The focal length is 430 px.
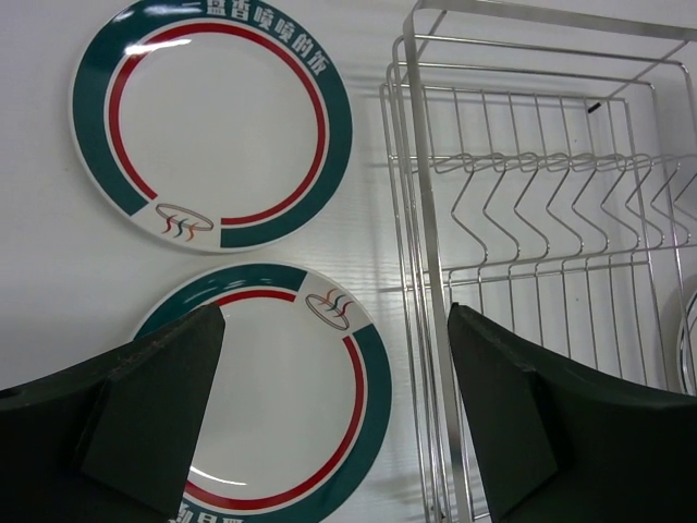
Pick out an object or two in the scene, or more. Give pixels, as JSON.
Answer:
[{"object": "silver wire dish rack", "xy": [524, 218]}]

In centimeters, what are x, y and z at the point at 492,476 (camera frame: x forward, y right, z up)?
(10.7, 3.6, -5.5)

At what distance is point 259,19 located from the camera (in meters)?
0.333

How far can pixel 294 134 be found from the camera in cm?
34.3

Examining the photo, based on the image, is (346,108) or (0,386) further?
(346,108)

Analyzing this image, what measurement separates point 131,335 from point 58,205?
4.08 inches

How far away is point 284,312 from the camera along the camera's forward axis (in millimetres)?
329

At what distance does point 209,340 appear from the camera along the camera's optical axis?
139 millimetres

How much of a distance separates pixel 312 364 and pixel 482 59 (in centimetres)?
33.0

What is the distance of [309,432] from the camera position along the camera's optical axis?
12.88 inches

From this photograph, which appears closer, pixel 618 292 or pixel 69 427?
pixel 69 427

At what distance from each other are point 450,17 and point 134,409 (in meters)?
0.435

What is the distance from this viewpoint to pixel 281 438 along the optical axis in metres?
0.321

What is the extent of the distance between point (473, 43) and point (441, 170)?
116 mm

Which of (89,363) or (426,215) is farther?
(426,215)

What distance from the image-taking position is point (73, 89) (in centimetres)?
28.3

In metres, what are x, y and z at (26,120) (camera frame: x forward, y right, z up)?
(0.289, -0.223, 0.097)

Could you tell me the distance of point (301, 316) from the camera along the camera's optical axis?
1.090 feet
